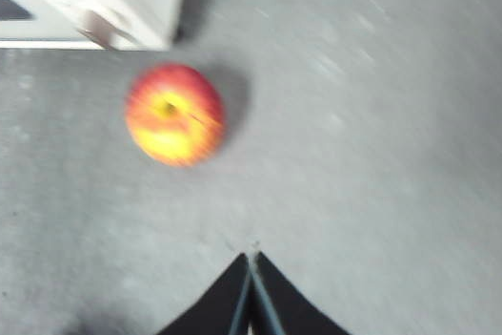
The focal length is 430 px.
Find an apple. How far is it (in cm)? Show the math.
Position in the image: (174, 112)
Edges: (151, 68), (197, 160)
Apparent span = sqrt((197 - 151)^2 + (160 - 68)^2) = 103 px
Physical span ≈ 7.6 cm
Depth = focal length * physical span / apparent span = 430 * 7.6 / 103 = 31.7 cm
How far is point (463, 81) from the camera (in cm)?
31.6
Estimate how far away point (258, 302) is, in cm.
10.7
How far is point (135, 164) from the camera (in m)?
0.382
